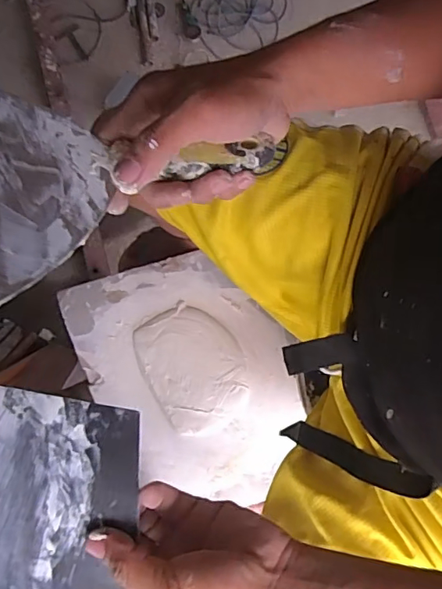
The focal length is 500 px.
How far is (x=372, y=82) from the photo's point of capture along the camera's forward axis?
12.94 inches

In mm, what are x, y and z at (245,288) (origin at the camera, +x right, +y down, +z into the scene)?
(29, -8, 569)

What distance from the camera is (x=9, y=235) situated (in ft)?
0.986

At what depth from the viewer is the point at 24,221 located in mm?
304

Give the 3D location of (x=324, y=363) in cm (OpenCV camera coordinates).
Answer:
(8.8, 5.8, 42.6)

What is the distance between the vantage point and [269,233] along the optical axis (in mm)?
500

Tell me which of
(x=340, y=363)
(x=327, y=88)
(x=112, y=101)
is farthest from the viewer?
(x=112, y=101)

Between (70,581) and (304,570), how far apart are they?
0.505ft

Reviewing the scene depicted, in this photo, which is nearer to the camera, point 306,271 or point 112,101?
point 306,271

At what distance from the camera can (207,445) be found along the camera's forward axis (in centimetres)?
89.7

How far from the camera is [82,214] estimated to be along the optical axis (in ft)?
1.022

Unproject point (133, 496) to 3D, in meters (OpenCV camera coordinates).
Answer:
(-0.058, 0.135, 0.356)

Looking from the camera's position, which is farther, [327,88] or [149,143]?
[327,88]

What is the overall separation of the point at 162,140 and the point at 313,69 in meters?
0.113

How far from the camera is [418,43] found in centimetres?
31.5

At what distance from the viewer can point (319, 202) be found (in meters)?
0.466

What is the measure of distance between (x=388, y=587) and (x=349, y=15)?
0.363 meters

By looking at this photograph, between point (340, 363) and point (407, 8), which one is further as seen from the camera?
point (340, 363)

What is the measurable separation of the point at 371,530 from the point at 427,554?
4.7 cm

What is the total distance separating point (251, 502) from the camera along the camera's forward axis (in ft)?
2.942

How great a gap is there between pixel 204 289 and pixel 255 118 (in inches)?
22.81

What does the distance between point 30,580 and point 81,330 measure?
22.57 inches

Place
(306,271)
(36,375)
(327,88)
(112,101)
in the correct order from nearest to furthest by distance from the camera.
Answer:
(327,88)
(306,271)
(36,375)
(112,101)
